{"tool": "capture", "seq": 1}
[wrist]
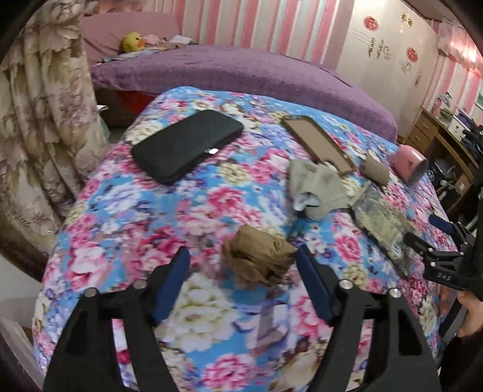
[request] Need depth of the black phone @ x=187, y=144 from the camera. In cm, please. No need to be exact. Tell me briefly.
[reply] Depth: 21cm.
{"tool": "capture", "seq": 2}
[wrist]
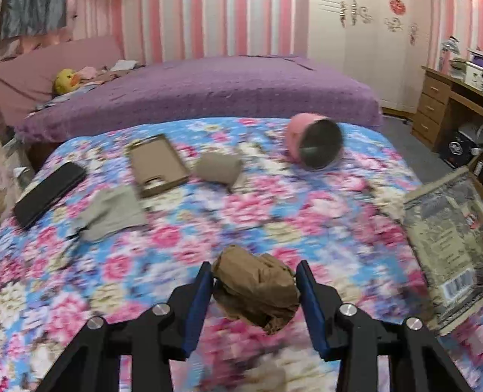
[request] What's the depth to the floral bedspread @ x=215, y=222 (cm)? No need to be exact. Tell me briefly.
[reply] That's 24cm.
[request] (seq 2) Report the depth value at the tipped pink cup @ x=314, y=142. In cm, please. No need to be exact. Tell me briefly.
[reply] It's about 33cm away.
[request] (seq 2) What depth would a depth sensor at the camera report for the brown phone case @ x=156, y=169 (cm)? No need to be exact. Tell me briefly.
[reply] Somewhere near 33cm.
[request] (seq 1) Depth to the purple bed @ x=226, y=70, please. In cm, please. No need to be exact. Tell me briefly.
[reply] 74cm from the camera.
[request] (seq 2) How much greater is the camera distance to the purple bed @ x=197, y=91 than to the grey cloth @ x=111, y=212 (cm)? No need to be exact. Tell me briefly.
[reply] I'd say 66cm.
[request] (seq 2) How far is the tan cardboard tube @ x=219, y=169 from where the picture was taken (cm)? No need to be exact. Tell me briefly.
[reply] The depth is 28cm.
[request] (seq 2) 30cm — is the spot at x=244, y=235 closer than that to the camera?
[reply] yes
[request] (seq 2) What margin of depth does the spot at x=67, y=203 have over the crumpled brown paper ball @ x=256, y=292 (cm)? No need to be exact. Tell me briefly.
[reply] It's 18cm deeper.
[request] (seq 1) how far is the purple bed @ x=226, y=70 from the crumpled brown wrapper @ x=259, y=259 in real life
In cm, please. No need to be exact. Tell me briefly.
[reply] I get 91cm.
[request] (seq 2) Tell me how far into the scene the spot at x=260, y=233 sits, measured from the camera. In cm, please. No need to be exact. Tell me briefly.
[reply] That's 23cm.
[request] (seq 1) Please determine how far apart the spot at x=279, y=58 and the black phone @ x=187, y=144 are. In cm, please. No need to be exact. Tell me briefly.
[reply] Somewhere around 164cm.
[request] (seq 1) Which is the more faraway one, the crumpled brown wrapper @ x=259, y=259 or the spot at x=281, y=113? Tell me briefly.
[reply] The spot at x=281, y=113 is the more distant one.
